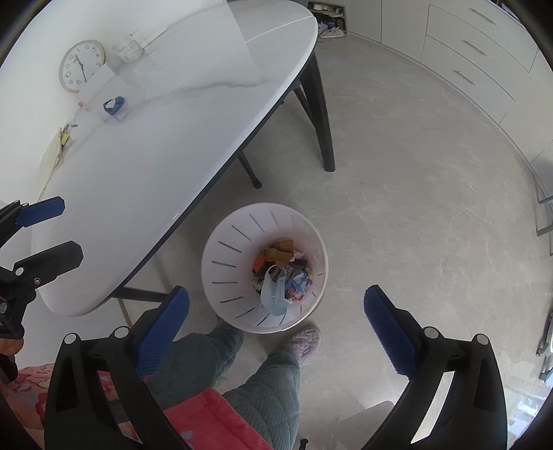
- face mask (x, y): (272,294)
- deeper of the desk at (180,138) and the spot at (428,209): The spot at (428,209).
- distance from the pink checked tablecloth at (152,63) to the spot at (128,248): No pink checked tablecloth visible.
